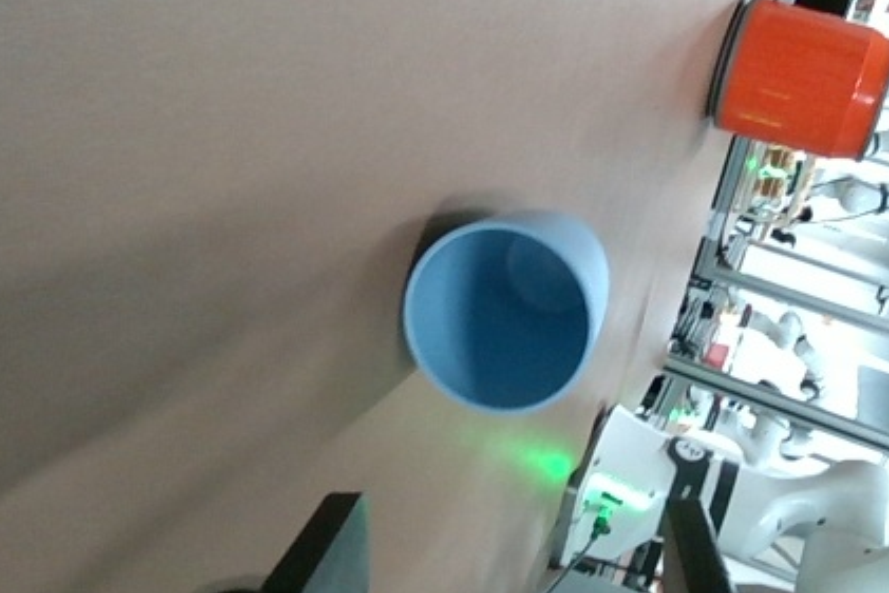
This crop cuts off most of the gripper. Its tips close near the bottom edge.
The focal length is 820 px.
Input: What left/right and up/down correction puts the light-blue cup at pixel [505, 298] dead ahead of the jaws (metres)? Roughly is fine.
Output: The move is 0.02 m to the left and 0.02 m up.
Input: How far does the hand have to reach forward to get level with the light-blue cup at pixel [505, 298] (metres)? Roughly is fine.
Output: Roughly 0.23 m ahead of the tips.
